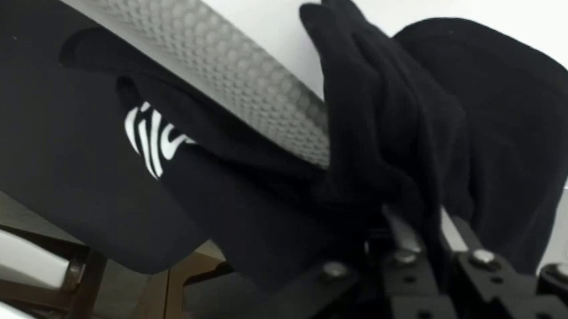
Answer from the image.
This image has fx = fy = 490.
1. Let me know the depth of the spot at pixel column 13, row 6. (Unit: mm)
Its depth is about 722 millimeters.
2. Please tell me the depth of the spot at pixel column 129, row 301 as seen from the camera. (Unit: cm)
The camera is 144.7 centimeters from the spot at pixel column 129, row 301.
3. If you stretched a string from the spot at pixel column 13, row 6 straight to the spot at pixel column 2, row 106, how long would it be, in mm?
Around 152 millimeters, point to point.
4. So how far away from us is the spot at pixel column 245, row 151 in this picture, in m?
Estimated at 0.197 meters.
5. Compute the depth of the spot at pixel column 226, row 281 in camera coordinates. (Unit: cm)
I'd say 73.8 centimeters.
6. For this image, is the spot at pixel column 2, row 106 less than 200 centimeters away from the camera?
Yes
